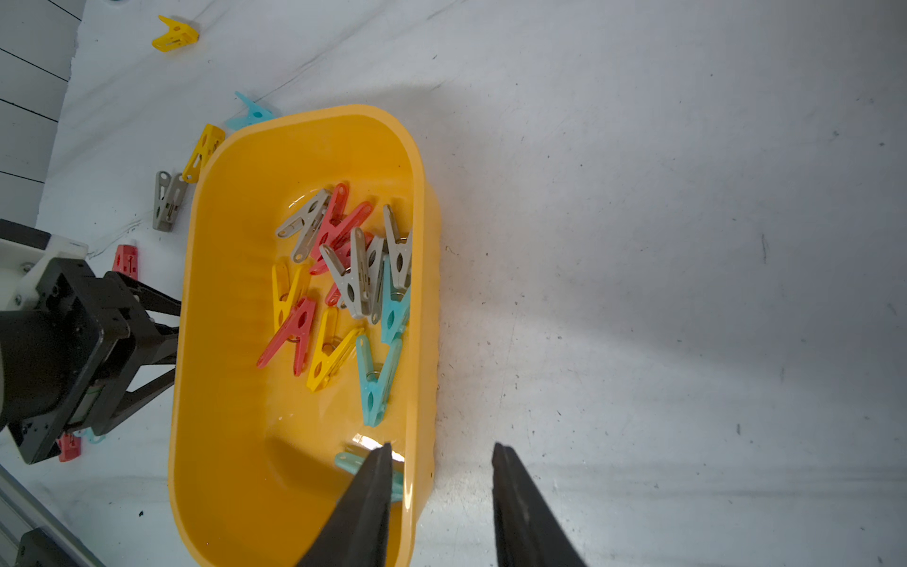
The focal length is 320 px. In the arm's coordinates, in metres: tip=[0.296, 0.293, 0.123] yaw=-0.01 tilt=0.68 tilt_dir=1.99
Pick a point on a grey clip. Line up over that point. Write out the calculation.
Grey clip: at (303, 221)
Spot straight below the gripper: (501, 396)
Gap right in the picture ≈ -0.147 m
Gap up in the picture ≈ 0.116 m
Picture right, in the arm's axes = (cos(yaw), sin(yaw)) = (cos(-0.01), sin(-0.01)) = (1.000, -0.010)
Picture up, in the arm's axes = (-sin(yaw), cos(yaw)) = (0.010, 1.000)
Move = gap right × picture right + gap up × picture up = -0.147 × (1.000, -0.010) + 0.116 × (0.010, 1.000) = (-0.146, 0.117) m
New position = tip + move = (0.296, 0.293) + (-0.146, 0.117) = (0.150, 0.410) m
Length of the move = √((-0.146)² + 0.117²) = 0.187 m
Already lined up (within 0.02 m)? 0.187 ≥ 0.02, so no
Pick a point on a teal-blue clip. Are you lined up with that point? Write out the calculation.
Teal-blue clip: at (347, 461)
Spot straight below the gripper: (501, 396)
Gap right in the picture ≈ -0.103 m
Gap up in the picture ≈ -0.045 m
Picture right, in the arm's axes = (cos(yaw), sin(yaw)) = (cos(-0.01), sin(-0.01)) = (1.000, -0.010)
Picture up, in the arm's axes = (-sin(yaw), cos(yaw)) = (0.010, 1.000)
Move = gap right × picture right + gap up × picture up = -0.103 × (1.000, -0.010) + (-0.045) × (0.010, 1.000) = (-0.103, -0.044) m
New position = tip + move = (0.296, 0.293) + (-0.103, -0.044) = (0.193, 0.249) m
Length of the move = √((-0.103)² + (-0.044)²) = 0.112 m
Lined up (within 0.02 m)? 0.112 ≥ 0.02, so no
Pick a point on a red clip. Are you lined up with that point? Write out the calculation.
Red clip: at (297, 325)
Spot straight below the gripper: (501, 396)
Gap right in the picture ≈ -0.147 m
Gap up in the picture ≈ 0.041 m
Picture right, in the arm's axes = (cos(yaw), sin(yaw)) = (cos(-0.01), sin(-0.01)) = (1.000, -0.010)
Picture up, in the arm's axes = (-sin(yaw), cos(yaw)) = (0.010, 1.000)
Move = gap right × picture right + gap up × picture up = -0.147 × (1.000, -0.010) + 0.041 × (0.010, 1.000) = (-0.147, 0.042) m
New position = tip + move = (0.296, 0.293) + (-0.147, 0.042) = (0.149, 0.335) m
Length of the move = √((-0.147)² + 0.042²) = 0.153 m
Lined up (within 0.02 m)? 0.153 ≥ 0.02, so no
